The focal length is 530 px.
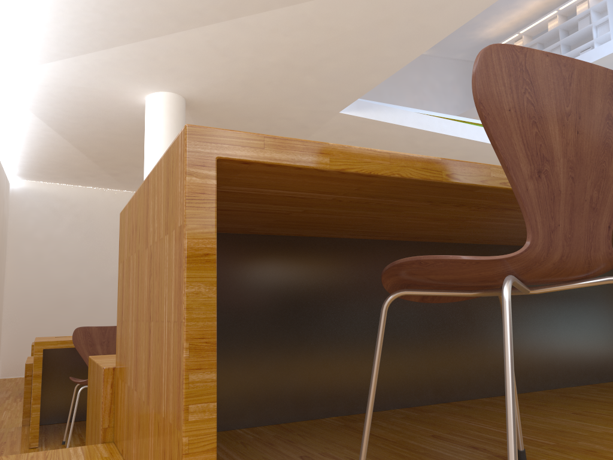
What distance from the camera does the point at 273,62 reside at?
17.2 feet

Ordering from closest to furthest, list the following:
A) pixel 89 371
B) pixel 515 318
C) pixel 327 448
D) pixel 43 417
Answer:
pixel 327 448 < pixel 89 371 < pixel 515 318 < pixel 43 417

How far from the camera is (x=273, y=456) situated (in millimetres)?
1200

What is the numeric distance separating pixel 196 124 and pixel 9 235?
4351 mm

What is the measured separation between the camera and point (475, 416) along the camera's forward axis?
5.19 feet

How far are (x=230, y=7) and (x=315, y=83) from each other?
1596 mm

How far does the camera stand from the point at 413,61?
13194mm

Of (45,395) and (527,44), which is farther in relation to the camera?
(527,44)

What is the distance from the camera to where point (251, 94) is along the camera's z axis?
5863 mm

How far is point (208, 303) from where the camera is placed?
2.54ft

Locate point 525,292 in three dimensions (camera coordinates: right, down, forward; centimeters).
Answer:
(35, 10, 85)

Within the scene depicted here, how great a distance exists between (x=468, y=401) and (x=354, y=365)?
472 mm

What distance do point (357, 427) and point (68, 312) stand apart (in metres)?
8.58

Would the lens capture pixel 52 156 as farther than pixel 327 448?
Yes

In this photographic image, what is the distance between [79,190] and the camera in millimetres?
9302

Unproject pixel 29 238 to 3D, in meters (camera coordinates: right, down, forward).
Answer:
(-4.62, 0.13, 8.84)

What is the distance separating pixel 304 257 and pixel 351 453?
633mm

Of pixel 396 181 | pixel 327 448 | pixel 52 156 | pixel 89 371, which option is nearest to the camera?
pixel 396 181

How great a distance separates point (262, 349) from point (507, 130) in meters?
1.03

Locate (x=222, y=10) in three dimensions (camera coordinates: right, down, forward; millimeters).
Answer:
(-685, -1798, 4352)

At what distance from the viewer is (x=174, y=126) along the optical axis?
566cm

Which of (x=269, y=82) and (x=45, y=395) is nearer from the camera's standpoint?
(x=45, y=395)

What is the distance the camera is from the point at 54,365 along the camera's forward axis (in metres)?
3.81
